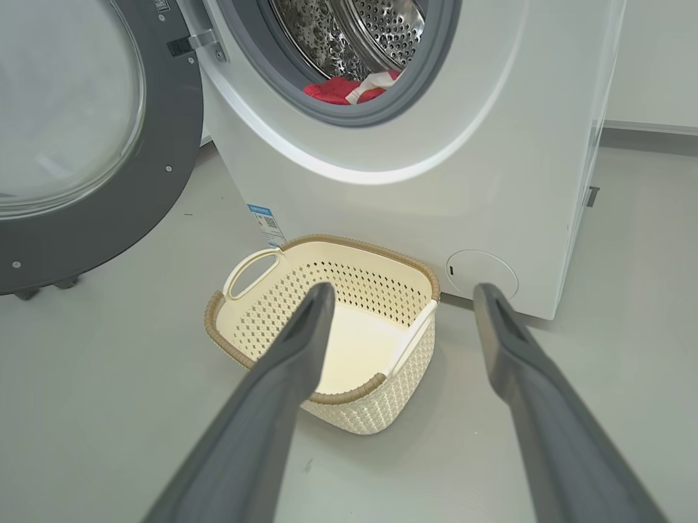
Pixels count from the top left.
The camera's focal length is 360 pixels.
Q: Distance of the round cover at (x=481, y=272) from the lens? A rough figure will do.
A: 0.50 m
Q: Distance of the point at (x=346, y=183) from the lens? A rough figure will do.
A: 0.53 m
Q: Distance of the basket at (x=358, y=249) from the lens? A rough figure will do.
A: 0.55 m
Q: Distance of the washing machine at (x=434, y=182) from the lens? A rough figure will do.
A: 0.45 m
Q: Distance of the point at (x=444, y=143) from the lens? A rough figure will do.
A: 0.43 m
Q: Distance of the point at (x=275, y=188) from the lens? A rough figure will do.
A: 0.63 m
